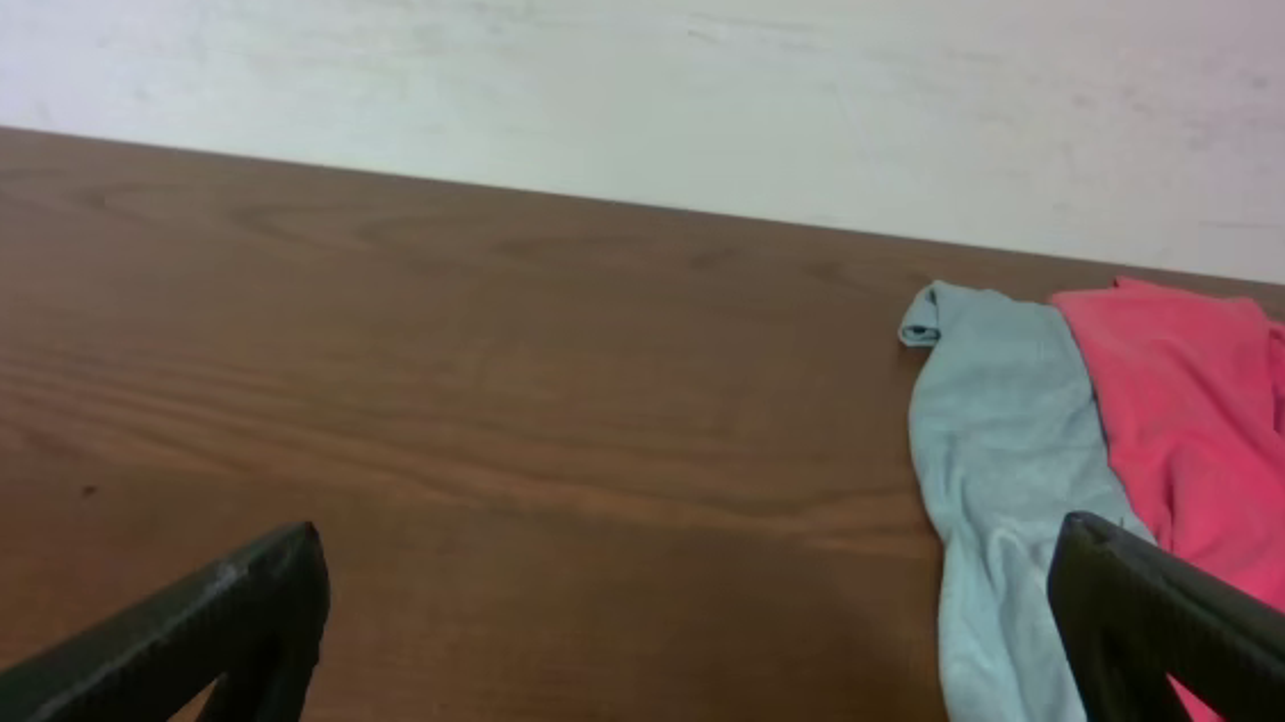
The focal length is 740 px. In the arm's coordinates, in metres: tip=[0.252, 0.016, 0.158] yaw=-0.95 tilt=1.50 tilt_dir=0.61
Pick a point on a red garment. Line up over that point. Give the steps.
Red garment: pixel (1258, 417)
Spot straight below the gripper: below the picture
Error right in the picture ≈ 0.320 m
Error up in the picture ≈ 0.250 m
Picture right, in the arm's axes = (cos(yaw), sin(yaw)) = (cos(-0.95), sin(-0.95)) = (0.582, -0.813)
Picture up, in the arm's axes = (-sin(yaw), cos(yaw)) = (0.813, 0.582)
Move = error right * picture right + error up * picture up = 0.320 * (0.582, -0.813) + 0.250 * (0.813, 0.582) = (0.389, -0.115) m
New position = tip + move = (0.252, 0.016) + (0.389, -0.115) = (0.641, -0.099) m
Distance to move = sqrt(0.389^2 + (-0.115)^2) = 0.406 m
Already lined up (within 0.02 m)? 0.406 >= 0.02, so no
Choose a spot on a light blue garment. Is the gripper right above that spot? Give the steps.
Light blue garment: pixel (1010, 449)
Spot straight below the gripper: below the picture
Error right in the picture ≈ 0.182 m
Error up in the picture ≈ 0.232 m
Picture right, in the arm's axes = (cos(yaw), sin(yaw)) = (cos(-0.95), sin(-0.95)) = (0.582, -0.813)
Picture up, in the arm's axes = (-sin(yaw), cos(yaw)) = (0.813, 0.582)
Move = error right * picture right + error up * picture up = 0.182 * (0.582, -0.813) + 0.232 * (0.813, 0.582) = (0.295, -0.013) m
New position = tip + move = (0.252, 0.016) + (0.295, -0.013) = (0.547, 0.003) m
Distance to move = sqrt(0.295^2 + (-0.013)^2) = 0.295 m
Lined up (within 0.02 m)? 0.295 >= 0.02, so no
